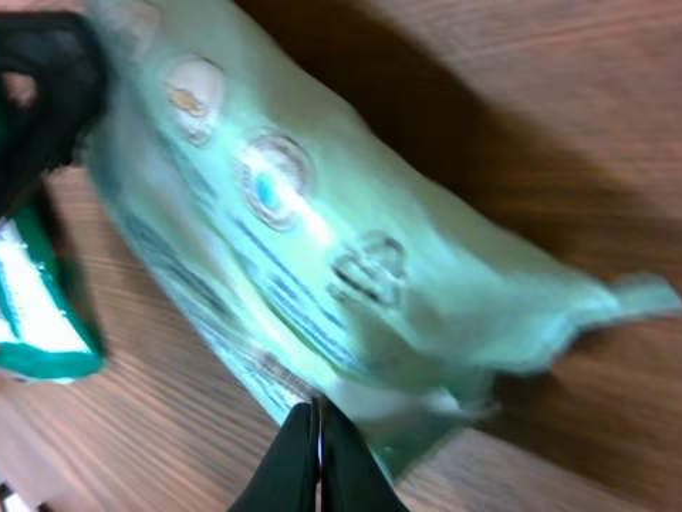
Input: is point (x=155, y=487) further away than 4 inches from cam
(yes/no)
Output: yes
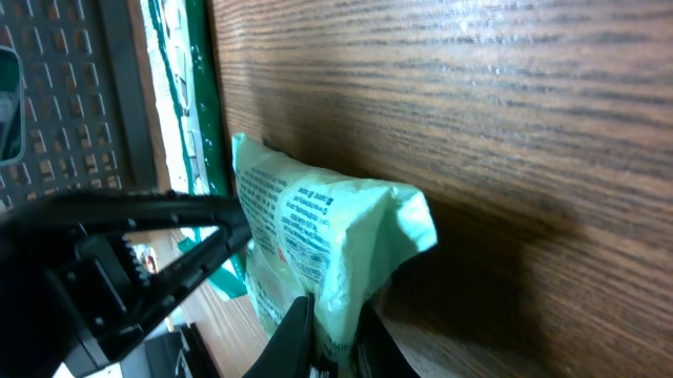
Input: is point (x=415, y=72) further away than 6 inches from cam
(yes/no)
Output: no
